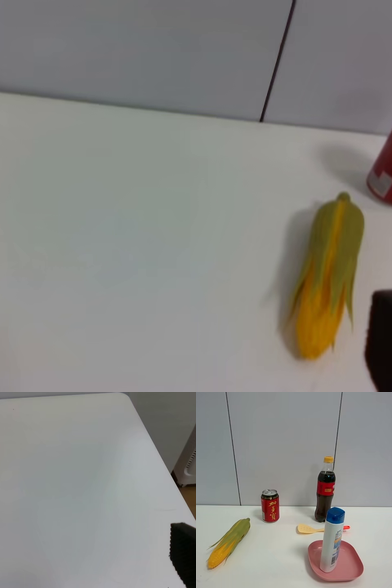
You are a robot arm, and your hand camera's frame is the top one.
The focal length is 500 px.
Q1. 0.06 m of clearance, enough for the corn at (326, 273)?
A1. yes

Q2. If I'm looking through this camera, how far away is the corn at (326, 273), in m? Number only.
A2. 0.412

